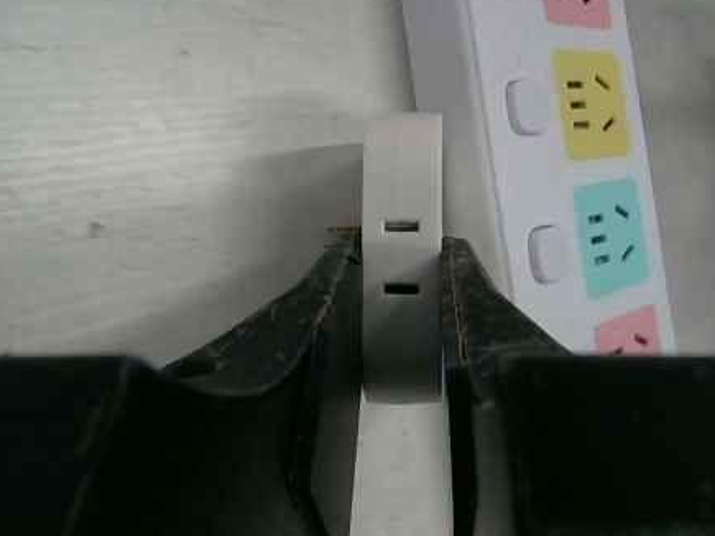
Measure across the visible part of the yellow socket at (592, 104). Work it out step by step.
Actual size ≈ 3.4 cm
Endpoints: (585, 51), (600, 158)
Size in pixels = √((600 − 585)² + (158 − 51)²) = 108 px
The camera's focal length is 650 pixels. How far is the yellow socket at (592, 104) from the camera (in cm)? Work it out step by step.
Distance from the camera = focal length × actual size ÷ size in pixels = 650 × 3.4 ÷ 108 = 20.5 cm
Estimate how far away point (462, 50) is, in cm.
17.7
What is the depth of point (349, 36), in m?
0.19
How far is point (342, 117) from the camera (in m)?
0.18
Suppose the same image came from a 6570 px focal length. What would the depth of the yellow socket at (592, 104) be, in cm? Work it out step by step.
Distance from the camera = focal length × actual size ÷ size in pixels = 6570 × 3.4 ÷ 108 = 206.8 cm
